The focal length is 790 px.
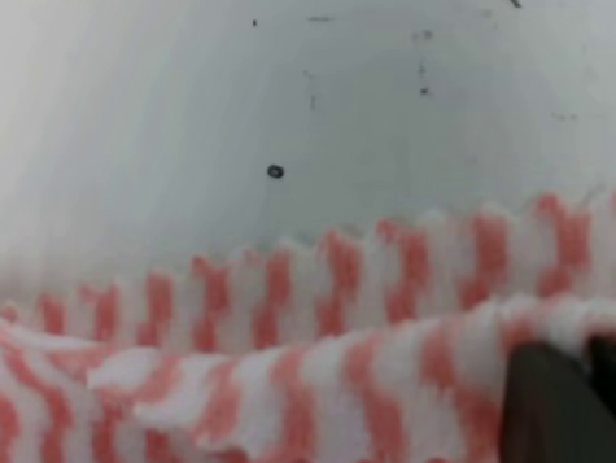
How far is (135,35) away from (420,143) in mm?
70

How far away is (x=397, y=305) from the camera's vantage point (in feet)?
0.47

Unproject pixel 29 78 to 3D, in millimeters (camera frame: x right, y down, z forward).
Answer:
(-67, -37, 186)

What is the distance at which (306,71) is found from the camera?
16.4cm

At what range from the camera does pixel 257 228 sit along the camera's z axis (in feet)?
0.53

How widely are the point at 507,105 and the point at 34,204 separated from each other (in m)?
0.11

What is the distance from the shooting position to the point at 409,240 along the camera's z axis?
0.15 metres

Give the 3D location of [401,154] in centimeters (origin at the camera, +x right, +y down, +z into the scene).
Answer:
(1.8, -1.5, 15.5)

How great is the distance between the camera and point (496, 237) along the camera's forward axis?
0.14m

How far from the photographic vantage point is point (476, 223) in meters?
0.14

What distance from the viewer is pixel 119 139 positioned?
6.92 inches

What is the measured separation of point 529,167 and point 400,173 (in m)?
0.02

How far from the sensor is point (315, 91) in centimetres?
16.3

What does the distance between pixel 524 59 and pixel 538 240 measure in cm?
3.6

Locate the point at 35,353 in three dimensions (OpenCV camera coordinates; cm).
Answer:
(-5.7, 2.6, 16.3)

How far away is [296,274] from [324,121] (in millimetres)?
32

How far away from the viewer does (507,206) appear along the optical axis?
0.479ft
